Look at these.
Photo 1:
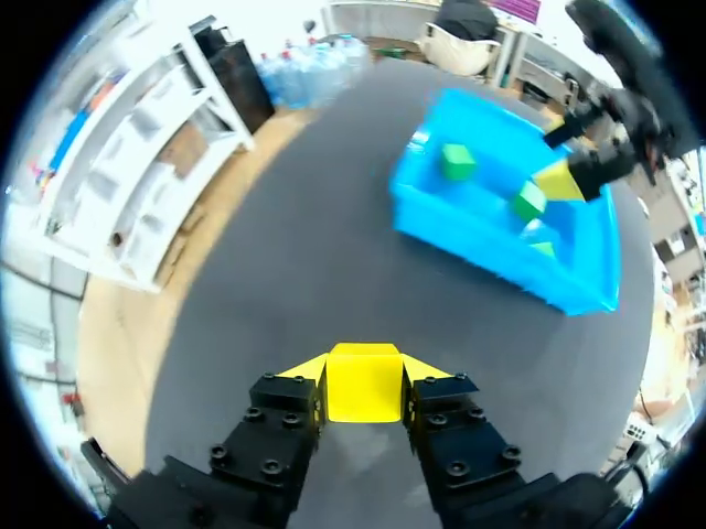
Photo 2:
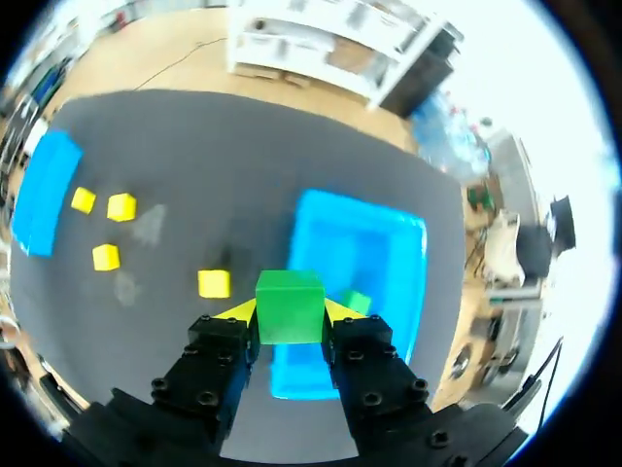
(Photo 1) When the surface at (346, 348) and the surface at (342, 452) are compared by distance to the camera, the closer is the surface at (346, 348).
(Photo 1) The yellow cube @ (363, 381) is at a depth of 9.3 centimeters.
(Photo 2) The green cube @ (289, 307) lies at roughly 9.7 centimeters from the camera.
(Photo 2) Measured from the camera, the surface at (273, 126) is 29.6 centimeters away.
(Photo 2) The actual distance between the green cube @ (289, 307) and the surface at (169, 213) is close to 23.2 centimeters.
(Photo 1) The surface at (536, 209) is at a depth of 18.3 centimeters.
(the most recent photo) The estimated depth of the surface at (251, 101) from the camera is 29.9 centimeters.
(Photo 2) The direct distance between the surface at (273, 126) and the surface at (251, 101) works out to 7.1 centimeters.
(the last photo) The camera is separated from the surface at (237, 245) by 25.2 centimeters.
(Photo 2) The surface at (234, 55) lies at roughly 100.7 centimeters from the camera.
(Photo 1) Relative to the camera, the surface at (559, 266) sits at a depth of 12.8 centimeters.
